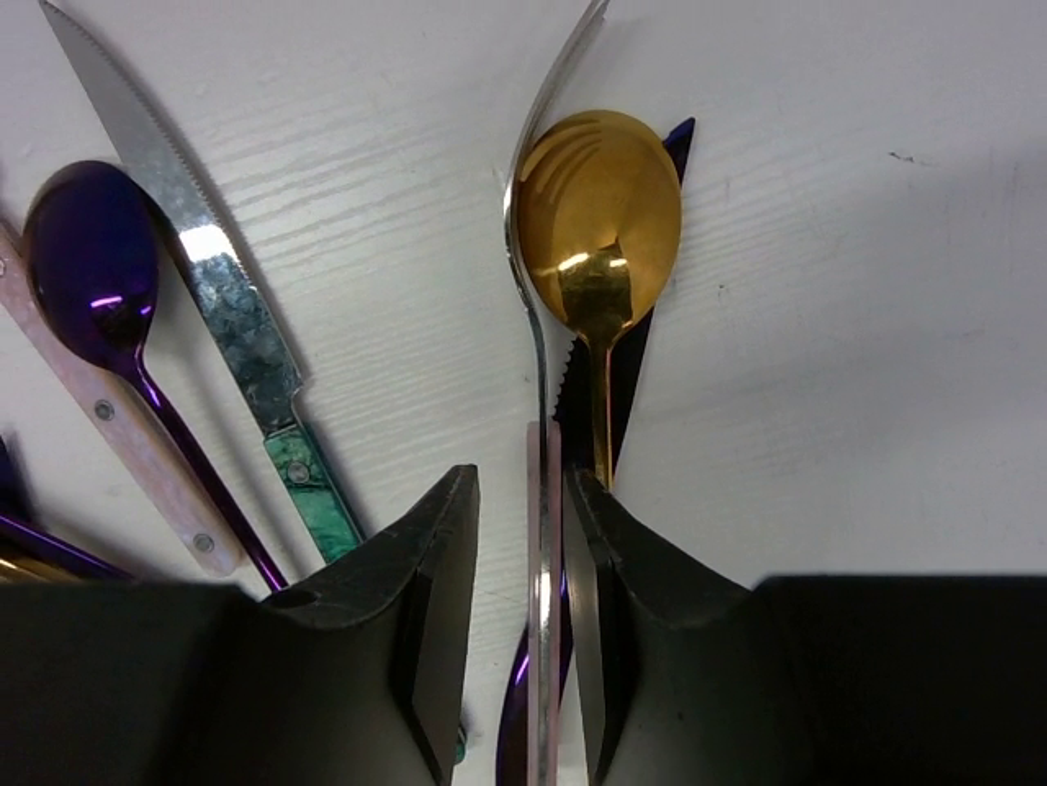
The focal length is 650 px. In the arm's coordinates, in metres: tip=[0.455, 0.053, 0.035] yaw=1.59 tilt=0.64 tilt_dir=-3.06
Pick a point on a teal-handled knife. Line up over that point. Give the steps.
Teal-handled knife: pixel (246, 344)
Going straight down, the gripper lands at: (524, 445)
Gap right in the picture: about -0.073 m
Gap up in the picture: about 0.028 m
Picture right, in the arm's axes = (cos(yaw), sin(yaw)) = (cos(1.59), sin(1.59)) = (-0.019, 1.000)
Picture up, in the arm's axes = (-sin(yaw), cos(yaw)) = (-1.000, -0.019)
Move = gap right * picture right + gap up * picture up = -0.073 * (-0.019, 1.000) + 0.028 * (-1.000, -0.019) = (-0.027, -0.074) m
Goal = tip + move = (0.455, 0.053) + (-0.027, -0.074) = (0.428, -0.021) m
Distance to move = sqrt((-0.027)^2 + (-0.074)^2) = 0.079 m
Lined up already (within 0.02 m)? 0.079 >= 0.02, so no
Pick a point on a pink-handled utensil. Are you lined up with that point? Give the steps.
Pink-handled utensil: pixel (534, 492)
Going straight down, the gripper lands at: (524, 445)
Gap right in the picture: about 0.003 m
Gap up in the picture: about -0.013 m
Picture right, in the arm's axes = (cos(yaw), sin(yaw)) = (cos(1.59), sin(1.59)) = (-0.019, 1.000)
Picture up, in the arm's axes = (-sin(yaw), cos(yaw)) = (-1.000, -0.019)
Move = gap right * picture right + gap up * picture up = 0.003 * (-0.019, 1.000) + (-0.013) * (-1.000, -0.019) = (0.013, 0.003) m
Goal = tip + move = (0.455, 0.053) + (0.013, 0.003) = (0.468, 0.056) m
Distance to move = sqrt(0.013^2 + 0.003^2) = 0.013 m
Lined up (within 0.02 m)? 0.013 < 0.02, so yes
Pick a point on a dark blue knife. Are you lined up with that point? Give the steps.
Dark blue knife: pixel (630, 369)
Going straight down, the gripper lands at: (524, 445)
Gap right in the picture: about 0.028 m
Gap up in the picture: about 0.021 m
Picture right, in the arm's axes = (cos(yaw), sin(yaw)) = (cos(1.59), sin(1.59)) = (-0.019, 1.000)
Picture up, in the arm's axes = (-sin(yaw), cos(yaw)) = (-1.000, -0.019)
Move = gap right * picture right + gap up * picture up = 0.028 * (-0.019, 1.000) + 0.021 * (-1.000, -0.019) = (-0.022, 0.028) m
Goal = tip + move = (0.455, 0.053) + (-0.022, 0.028) = (0.433, 0.081) m
Distance to move = sqrt((-0.022)^2 + 0.028^2) = 0.036 m
Lined up (within 0.02 m)? 0.036 >= 0.02, so no
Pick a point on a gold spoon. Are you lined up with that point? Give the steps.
Gold spoon: pixel (597, 197)
Going straight down, the gripper lands at: (524, 445)
Gap right in the picture: about 0.018 m
Gap up in the picture: about 0.064 m
Picture right, in the arm's axes = (cos(yaw), sin(yaw)) = (cos(1.59), sin(1.59)) = (-0.019, 1.000)
Picture up, in the arm's axes = (-sin(yaw), cos(yaw)) = (-1.000, -0.019)
Move = gap right * picture right + gap up * picture up = 0.018 * (-0.019, 1.000) + 0.064 * (-1.000, -0.019) = (-0.064, 0.017) m
Goal = tip + move = (0.455, 0.053) + (-0.064, 0.017) = (0.391, 0.070) m
Distance to move = sqrt((-0.064)^2 + 0.017^2) = 0.066 m
Lined up (within 0.02 m)? 0.066 >= 0.02, so no
